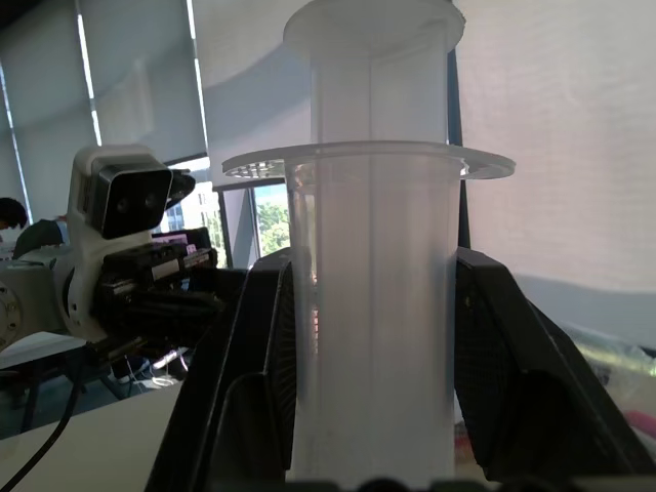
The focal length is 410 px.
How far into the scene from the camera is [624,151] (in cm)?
66.6

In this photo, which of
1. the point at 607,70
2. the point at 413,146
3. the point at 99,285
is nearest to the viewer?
the point at 413,146

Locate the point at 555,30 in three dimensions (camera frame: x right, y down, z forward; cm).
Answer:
(42.1, -39.3, 72.4)

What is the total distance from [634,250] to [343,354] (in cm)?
82.0

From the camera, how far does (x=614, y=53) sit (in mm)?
663

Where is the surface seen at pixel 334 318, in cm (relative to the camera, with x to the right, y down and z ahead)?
(0.2, 1.4, 7.9)

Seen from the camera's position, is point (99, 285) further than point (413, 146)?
Yes

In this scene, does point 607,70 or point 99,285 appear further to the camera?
point 607,70

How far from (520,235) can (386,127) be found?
0.87 metres

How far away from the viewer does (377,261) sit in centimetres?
7.5

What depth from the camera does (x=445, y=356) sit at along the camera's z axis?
8.0 centimetres

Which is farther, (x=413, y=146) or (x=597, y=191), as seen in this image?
(x=597, y=191)

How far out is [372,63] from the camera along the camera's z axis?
8.4cm

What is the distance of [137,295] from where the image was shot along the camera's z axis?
21.2 centimetres

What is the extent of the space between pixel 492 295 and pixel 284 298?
1.49 inches

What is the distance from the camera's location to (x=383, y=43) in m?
0.08

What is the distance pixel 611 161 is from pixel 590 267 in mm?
203

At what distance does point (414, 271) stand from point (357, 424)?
0.113ft

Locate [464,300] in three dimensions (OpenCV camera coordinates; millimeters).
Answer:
(28, 11, 79)

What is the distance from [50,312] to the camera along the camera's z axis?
0.25 meters

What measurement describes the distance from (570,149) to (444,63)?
78.3 cm

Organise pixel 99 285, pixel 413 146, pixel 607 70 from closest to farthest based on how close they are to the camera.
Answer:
pixel 413 146
pixel 99 285
pixel 607 70

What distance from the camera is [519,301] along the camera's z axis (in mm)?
68
